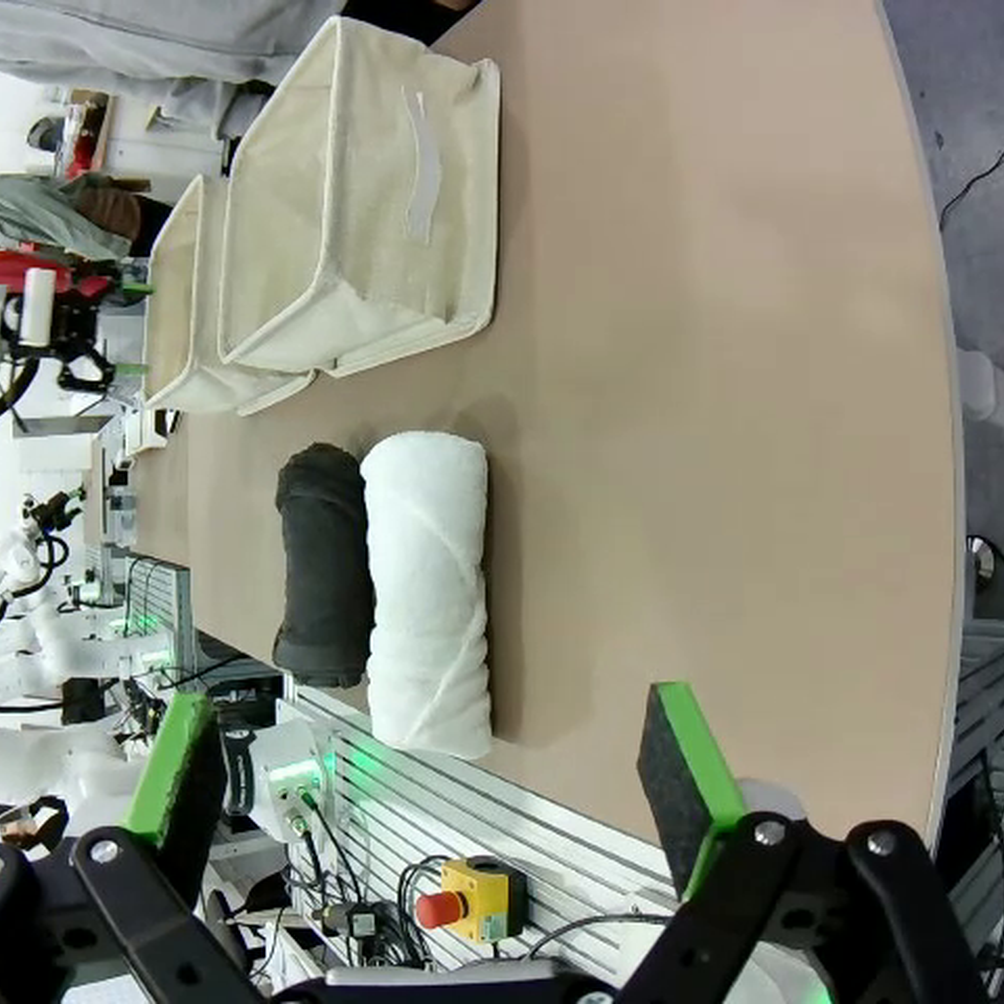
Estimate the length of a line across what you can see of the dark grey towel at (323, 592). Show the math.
True span ≈ 21.0 cm
Edge pixels: (321, 687), (328, 444)
Apparent span = √((328 - 321)² + (687 - 444)²) = 243 px
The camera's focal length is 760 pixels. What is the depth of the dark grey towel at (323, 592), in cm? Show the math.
Depth = focal length × true span / apparent span = 760 × 21.0 / 243 = 65.7 cm
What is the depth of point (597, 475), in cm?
43.2
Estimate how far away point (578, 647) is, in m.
0.443
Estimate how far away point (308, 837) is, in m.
1.068
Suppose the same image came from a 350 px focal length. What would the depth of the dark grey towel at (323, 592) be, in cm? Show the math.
Depth = focal length × true span / apparent span = 350 × 21.0 / 243 = 30.2 cm
